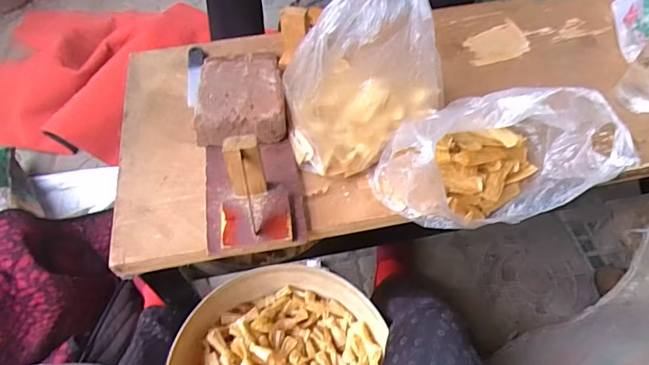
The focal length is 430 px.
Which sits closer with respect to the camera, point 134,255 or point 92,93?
point 134,255

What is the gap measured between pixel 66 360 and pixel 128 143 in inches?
19.13

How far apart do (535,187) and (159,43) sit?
3.828 ft

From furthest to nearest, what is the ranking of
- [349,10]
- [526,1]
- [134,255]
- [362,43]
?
1. [526,1]
2. [362,43]
3. [134,255]
4. [349,10]

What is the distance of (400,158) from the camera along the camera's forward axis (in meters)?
0.460

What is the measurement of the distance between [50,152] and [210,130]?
1.011m

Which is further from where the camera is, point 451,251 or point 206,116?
point 451,251

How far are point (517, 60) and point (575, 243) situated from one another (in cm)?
54.8

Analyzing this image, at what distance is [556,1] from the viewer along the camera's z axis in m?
0.806

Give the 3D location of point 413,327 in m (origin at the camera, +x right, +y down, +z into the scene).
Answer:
(0.097, 0.158, 0.466)

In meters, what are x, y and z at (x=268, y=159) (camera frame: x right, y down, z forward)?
(-0.075, -0.030, 0.575)

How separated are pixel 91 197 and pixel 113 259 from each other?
2.423 feet

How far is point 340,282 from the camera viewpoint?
2.027 ft

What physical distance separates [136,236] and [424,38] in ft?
1.391

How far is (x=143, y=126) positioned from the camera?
0.639 m

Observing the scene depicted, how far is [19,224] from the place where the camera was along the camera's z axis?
0.893 metres

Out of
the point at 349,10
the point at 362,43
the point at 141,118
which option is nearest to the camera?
the point at 349,10

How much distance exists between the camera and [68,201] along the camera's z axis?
1162 millimetres

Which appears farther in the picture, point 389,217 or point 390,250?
point 390,250

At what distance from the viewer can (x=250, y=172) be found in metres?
0.498

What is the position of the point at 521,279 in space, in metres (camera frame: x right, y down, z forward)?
(0.447, 0.219, 0.968)

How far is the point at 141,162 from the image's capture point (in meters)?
0.600

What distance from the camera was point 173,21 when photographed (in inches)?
55.89
